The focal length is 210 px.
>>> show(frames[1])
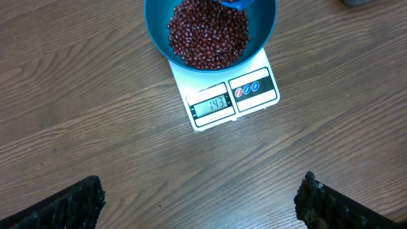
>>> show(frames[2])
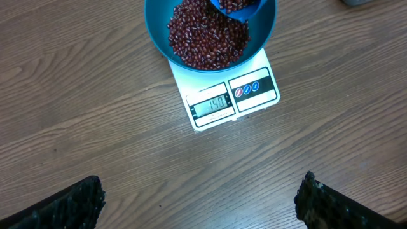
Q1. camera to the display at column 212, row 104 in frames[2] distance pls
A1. The depth is 339 millimeters.

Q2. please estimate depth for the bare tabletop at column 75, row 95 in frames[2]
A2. About 362 millimeters.

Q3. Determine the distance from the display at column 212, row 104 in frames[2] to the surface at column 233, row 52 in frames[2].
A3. I get 87 millimeters.

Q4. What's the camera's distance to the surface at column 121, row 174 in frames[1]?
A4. Around 354 millimeters.

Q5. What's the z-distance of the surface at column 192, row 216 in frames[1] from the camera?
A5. Roughly 349 millimeters from the viewpoint.

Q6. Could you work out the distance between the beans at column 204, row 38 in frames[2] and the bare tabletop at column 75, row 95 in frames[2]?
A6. About 246 millimeters.

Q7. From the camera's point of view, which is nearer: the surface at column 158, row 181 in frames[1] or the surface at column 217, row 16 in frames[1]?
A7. The surface at column 217, row 16 in frames[1] is nearer the lens.

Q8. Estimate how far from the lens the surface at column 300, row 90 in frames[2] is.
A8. Estimated at 354 millimeters.

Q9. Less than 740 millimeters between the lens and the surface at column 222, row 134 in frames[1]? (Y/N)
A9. Y

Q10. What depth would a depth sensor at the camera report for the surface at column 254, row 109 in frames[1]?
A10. It's roughly 340 millimeters from the lens.

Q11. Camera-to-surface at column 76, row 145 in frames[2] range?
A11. 358 millimeters or so.

